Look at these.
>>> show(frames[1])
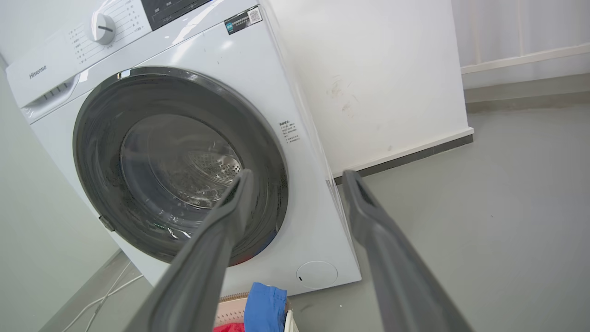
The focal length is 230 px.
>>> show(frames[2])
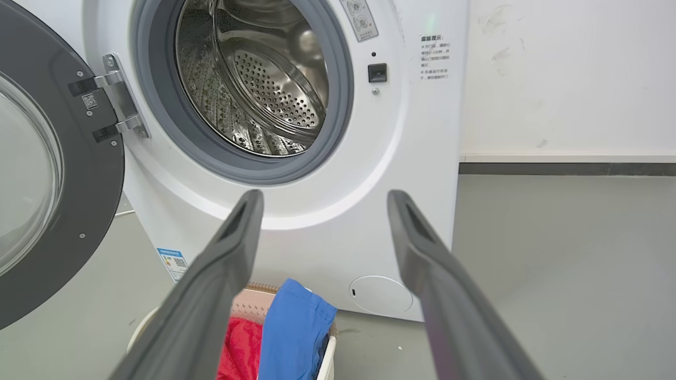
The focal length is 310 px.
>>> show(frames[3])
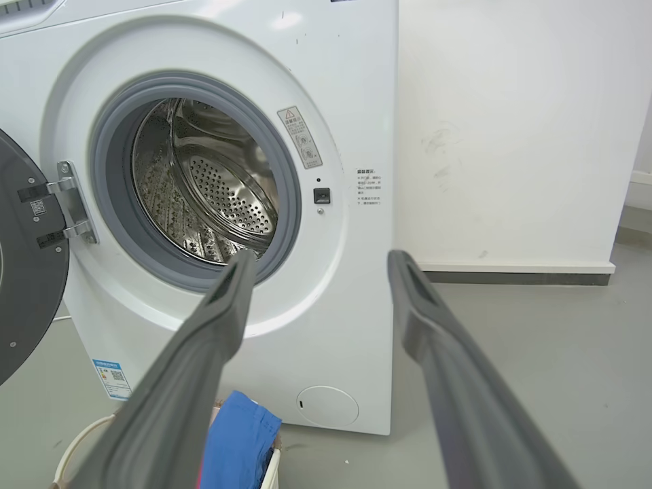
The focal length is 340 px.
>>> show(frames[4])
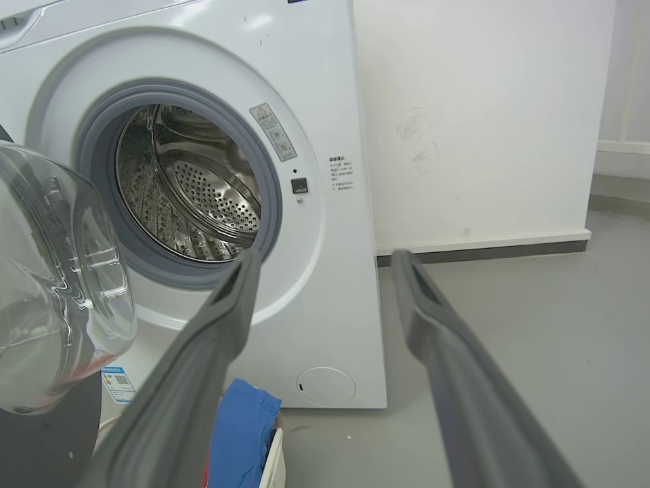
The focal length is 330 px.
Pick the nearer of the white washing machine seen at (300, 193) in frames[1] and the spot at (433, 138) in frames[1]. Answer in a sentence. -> The white washing machine seen at (300, 193) in frames[1] sits closer.
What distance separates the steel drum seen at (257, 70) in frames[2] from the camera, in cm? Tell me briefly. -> Estimated at 79.3 centimeters.
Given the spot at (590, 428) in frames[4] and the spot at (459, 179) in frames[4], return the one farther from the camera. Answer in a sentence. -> The spot at (459, 179) in frames[4] lies farther out.
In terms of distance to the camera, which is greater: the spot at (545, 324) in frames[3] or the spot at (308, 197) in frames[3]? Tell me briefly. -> The spot at (545, 324) in frames[3], by depth.
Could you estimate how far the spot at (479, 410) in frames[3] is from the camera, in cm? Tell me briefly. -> Somewhere near 6.4 centimeters.
